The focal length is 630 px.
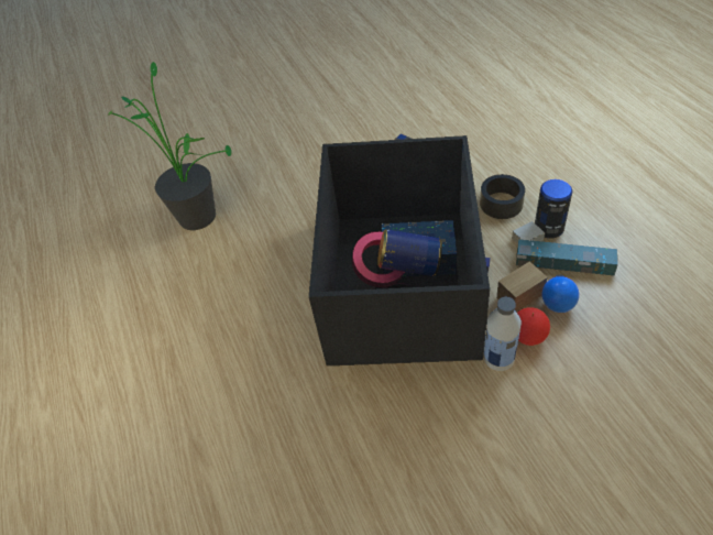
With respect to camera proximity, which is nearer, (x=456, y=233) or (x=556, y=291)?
(x=556, y=291)

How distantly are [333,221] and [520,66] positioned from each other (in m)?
0.840

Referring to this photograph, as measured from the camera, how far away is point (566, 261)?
50.47 inches

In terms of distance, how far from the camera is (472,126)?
1642mm

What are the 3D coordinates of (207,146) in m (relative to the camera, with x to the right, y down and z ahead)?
(-0.400, -0.324, 1.693)

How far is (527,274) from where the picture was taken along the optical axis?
1.239 m

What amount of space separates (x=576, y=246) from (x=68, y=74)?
1.641 m

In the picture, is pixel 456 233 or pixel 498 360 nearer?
pixel 498 360

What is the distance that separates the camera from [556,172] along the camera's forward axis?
149.8 cm

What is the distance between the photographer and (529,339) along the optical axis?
1159 millimetres

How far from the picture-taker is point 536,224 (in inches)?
53.63

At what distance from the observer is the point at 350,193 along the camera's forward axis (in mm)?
1396

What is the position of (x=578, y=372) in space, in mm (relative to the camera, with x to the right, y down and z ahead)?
(410, 194, 1150)

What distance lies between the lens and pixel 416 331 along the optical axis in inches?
44.08

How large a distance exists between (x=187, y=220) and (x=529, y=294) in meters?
0.782

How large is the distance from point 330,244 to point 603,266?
1.840 ft

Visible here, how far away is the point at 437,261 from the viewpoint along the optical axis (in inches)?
45.43

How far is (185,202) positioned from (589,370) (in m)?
0.910

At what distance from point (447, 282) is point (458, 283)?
0.023 m

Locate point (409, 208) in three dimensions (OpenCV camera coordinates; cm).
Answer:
(12.3, -13.5, 142.9)
